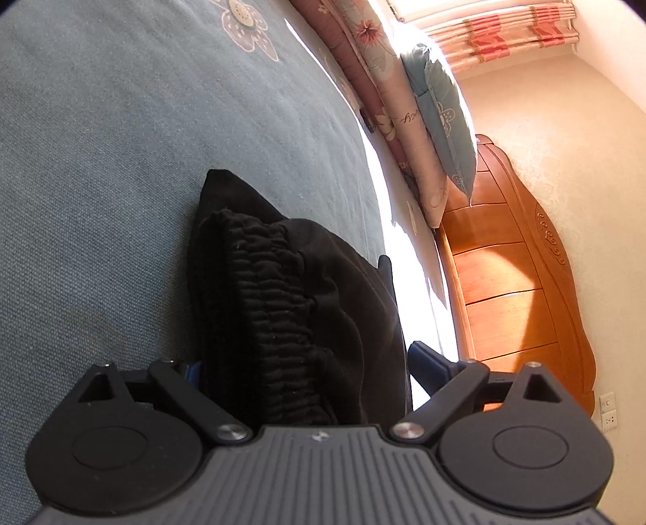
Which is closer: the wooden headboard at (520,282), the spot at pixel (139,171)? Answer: It's the spot at pixel (139,171).
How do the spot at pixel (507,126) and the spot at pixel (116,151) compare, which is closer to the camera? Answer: The spot at pixel (116,151), by the look of it.
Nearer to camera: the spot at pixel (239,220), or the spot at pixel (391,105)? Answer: It's the spot at pixel (239,220).
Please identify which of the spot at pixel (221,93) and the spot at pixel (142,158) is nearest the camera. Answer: The spot at pixel (142,158) is closest.
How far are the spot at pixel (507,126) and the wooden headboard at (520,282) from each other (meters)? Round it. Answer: Looks like 1.29 m.
